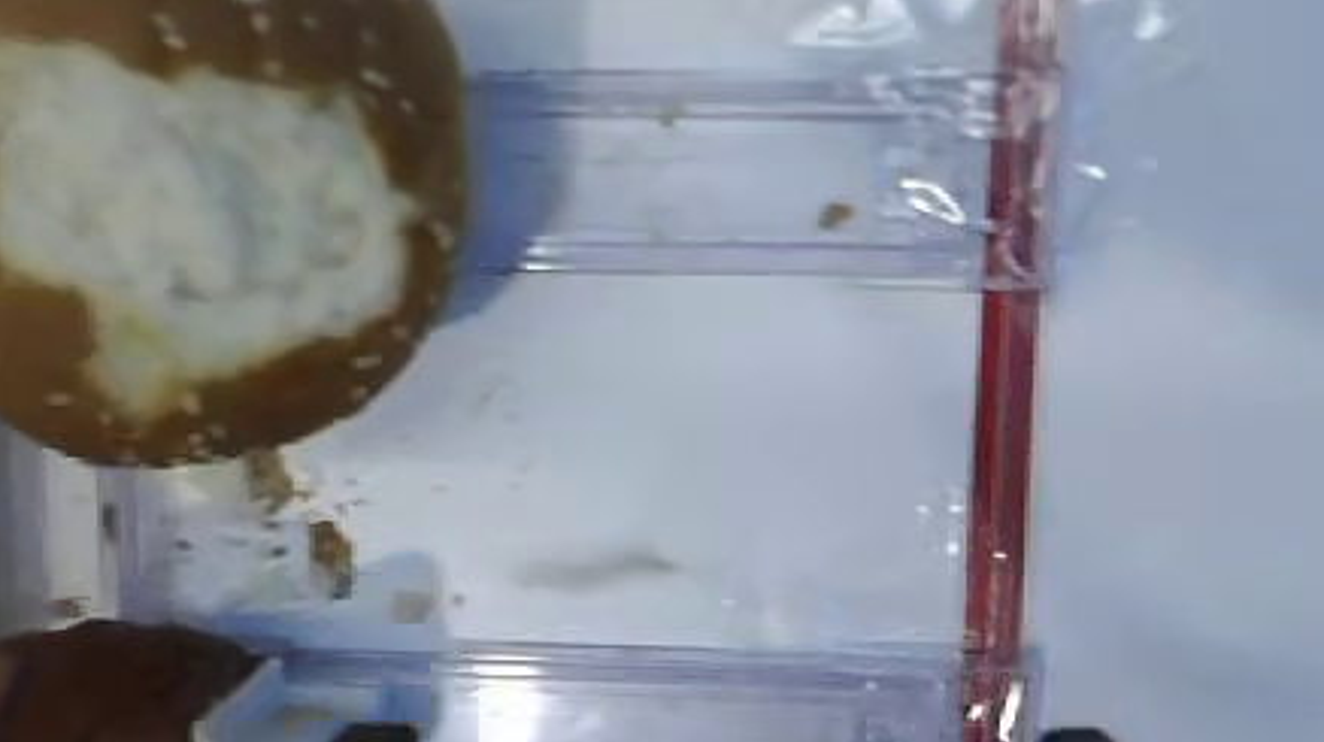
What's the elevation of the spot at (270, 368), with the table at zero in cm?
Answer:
roughly 5.7 cm
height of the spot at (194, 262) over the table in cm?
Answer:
roughly 6.5 cm
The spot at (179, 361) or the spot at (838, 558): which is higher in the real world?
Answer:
the spot at (179, 361)
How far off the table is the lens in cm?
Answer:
roughly 26.7 cm
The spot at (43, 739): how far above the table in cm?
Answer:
roughly 5.5 cm
